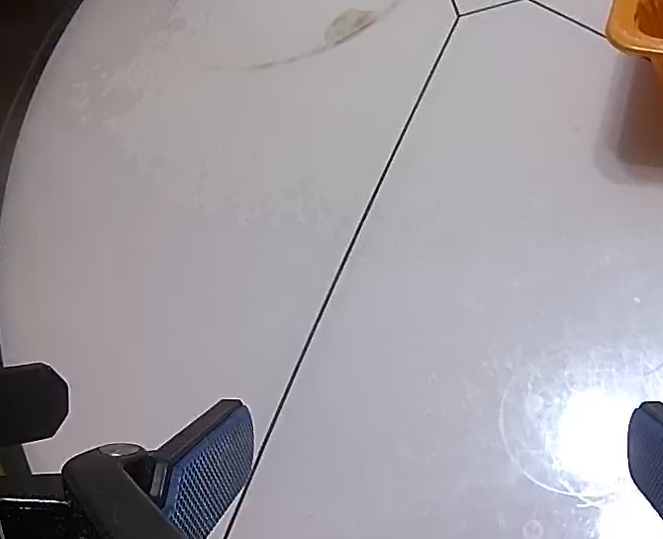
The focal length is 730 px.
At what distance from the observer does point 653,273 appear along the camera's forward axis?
0.999ft

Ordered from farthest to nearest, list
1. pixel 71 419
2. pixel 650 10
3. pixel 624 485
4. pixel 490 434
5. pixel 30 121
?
pixel 30 121 → pixel 71 419 → pixel 650 10 → pixel 490 434 → pixel 624 485

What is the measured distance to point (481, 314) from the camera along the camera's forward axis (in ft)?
1.061

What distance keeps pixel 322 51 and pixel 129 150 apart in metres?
0.142

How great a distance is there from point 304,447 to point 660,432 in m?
0.219

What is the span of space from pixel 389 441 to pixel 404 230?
109mm

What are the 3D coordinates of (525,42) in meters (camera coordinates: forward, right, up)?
(0.409, 0.112, 0.134)

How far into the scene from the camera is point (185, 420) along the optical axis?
1.129 ft

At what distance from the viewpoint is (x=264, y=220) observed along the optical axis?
39.7cm

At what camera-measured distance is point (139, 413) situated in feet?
1.168

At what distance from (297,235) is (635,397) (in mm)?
188

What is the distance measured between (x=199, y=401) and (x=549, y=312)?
16.8 cm

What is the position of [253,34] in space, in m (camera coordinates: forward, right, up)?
(0.499, -0.057, 0.163)

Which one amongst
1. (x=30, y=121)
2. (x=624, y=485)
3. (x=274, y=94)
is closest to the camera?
(x=624, y=485)

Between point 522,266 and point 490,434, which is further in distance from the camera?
point 522,266

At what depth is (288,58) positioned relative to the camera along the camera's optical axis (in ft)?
1.539

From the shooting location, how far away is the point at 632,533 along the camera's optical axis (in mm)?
250

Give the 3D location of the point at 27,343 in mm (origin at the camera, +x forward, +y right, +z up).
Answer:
(409, -180, -44)

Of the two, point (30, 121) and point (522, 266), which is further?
point (30, 121)

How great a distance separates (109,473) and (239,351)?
0.867ft

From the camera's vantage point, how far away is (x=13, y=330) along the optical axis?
0.419m

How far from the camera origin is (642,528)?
0.249 metres

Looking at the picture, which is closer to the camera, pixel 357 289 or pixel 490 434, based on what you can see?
pixel 490 434
